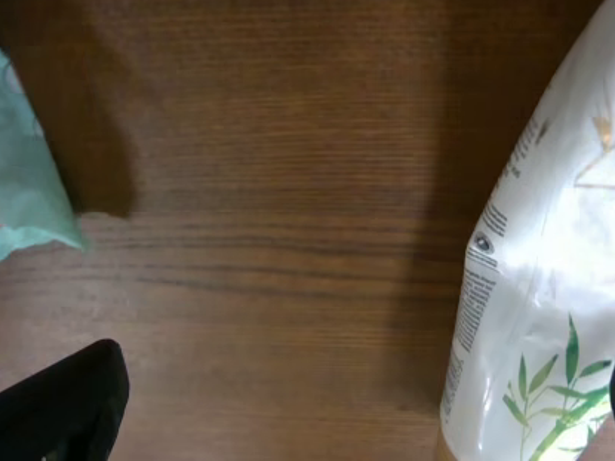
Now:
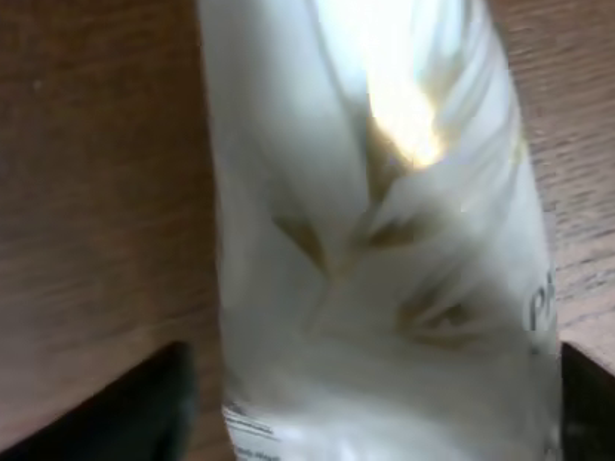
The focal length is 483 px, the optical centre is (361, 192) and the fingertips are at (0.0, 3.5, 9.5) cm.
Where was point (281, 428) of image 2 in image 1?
[514, 245]
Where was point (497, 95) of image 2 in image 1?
out of view
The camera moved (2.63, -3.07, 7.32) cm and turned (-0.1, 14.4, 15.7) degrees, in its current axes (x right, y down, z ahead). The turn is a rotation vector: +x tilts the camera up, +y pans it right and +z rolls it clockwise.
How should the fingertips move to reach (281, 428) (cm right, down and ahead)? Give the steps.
In image 1: (514, 245)
Lens distortion: small
Without the rotation = (514, 245) rotated by (0.1, -14.4, -15.7) degrees = (397, 216)
Parallax in y = 216 - 428 = -212 px
Pixels from centre = 216 - 192 = 24 px
Depth = (focal length * move down - pixels from centre * move ahead) / parallax = (483 * (-3.07) - 24 * 7.32) / (-212) = (-1482.81 - 175.68) / (-212) = -1658.49 / (-212) = 7.8 cm
Right of the camera = (x - centre x) * depth / focal length = (281 - 361) * 7.8 / 483 = -1.3 cm
Down from the camera = (y - centre y) * depth / focal length = (428 - 192) * 7.8 / 483 = 3.8 cm
Offset = (right, down, depth) - fingertips = (-1.3, 3.8, 7.8) - (0.0, 3.5, 9.5) = (-1.3, 0.3, -1.7) cm
Between the fingers? yes
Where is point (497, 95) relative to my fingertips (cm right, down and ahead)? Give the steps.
In image 1: out of view, so can't triangulate
Estimated depth ~ 9.6 cm
Right of the camera = (x - centre x) * depth / focal length = (497 - 361) * 9.6 / 483 = 2.7 cm
Down from the camera = (y - centre y) * depth / focal length = (95 - 192) * 9.6 / 483 = -1.9 cm
Offset = (right, down, depth) - fingertips = (2.7, -1.9, 9.6) - (0.0, 3.5, 9.5) = (2.7, -5.4, 0.1) cm
Between the fingers? no
